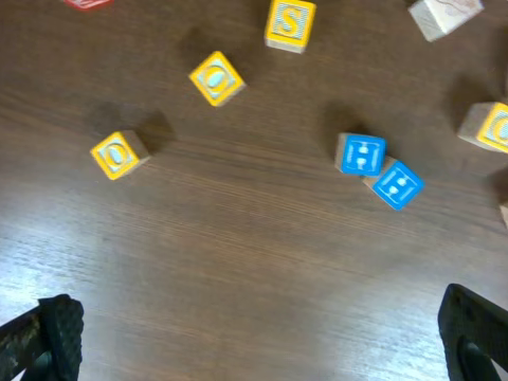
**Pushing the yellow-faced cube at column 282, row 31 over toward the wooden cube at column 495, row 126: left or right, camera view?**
Right

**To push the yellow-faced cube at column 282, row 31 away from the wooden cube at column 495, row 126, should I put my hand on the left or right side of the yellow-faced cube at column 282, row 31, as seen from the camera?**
Right

